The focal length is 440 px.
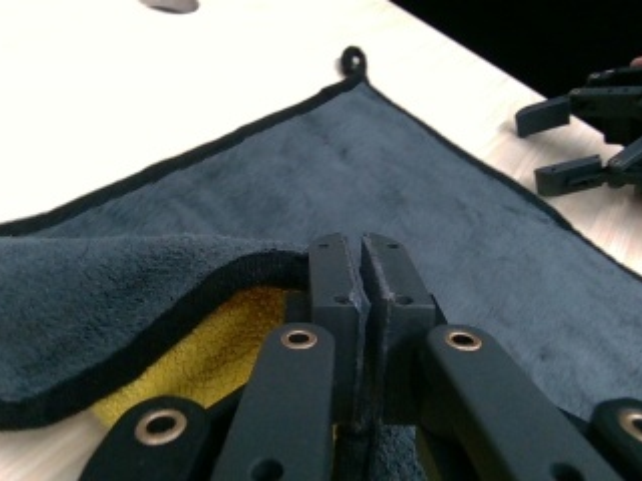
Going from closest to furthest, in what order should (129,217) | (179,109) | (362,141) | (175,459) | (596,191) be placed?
(175,459) < (129,217) < (179,109) < (362,141) < (596,191)

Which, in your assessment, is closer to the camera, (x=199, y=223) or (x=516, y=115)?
(x=199, y=223)

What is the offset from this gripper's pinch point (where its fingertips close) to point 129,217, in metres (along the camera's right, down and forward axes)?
(-0.095, -0.017, 0.082)

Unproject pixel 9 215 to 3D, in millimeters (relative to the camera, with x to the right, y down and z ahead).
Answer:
(-132, -11, 180)

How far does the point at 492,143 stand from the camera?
0.345 metres

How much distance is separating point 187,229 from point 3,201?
7.9 centimetres

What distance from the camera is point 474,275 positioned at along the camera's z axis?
23.6cm

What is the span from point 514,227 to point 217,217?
7.24 inches

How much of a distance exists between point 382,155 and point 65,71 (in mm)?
198

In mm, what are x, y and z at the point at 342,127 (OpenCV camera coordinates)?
(14, -76, 290)

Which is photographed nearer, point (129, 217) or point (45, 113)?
point (129, 217)

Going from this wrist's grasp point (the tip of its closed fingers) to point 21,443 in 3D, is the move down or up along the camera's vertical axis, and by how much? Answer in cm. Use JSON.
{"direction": "down", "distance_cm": 5.5}

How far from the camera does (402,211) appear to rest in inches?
9.94

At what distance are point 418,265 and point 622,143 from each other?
0.243 meters

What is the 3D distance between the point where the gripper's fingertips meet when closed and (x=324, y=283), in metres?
0.028

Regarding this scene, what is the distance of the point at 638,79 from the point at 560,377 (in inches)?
9.89

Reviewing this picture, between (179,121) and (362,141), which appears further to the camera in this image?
(362,141)

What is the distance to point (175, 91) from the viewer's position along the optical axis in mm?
269

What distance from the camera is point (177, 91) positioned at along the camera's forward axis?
0.269 m

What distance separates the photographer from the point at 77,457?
12.6cm

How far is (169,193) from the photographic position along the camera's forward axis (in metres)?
0.210

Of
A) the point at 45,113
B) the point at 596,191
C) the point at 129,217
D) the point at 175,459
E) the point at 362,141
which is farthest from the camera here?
the point at 596,191

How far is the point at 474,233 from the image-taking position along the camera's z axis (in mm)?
260

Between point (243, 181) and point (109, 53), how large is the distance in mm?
138

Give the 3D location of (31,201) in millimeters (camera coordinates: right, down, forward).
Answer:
(-128, -17, 188)

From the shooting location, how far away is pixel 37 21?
27.5 cm

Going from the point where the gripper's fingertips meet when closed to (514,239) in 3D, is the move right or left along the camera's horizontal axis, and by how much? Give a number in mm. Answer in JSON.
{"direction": "right", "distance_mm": 110}
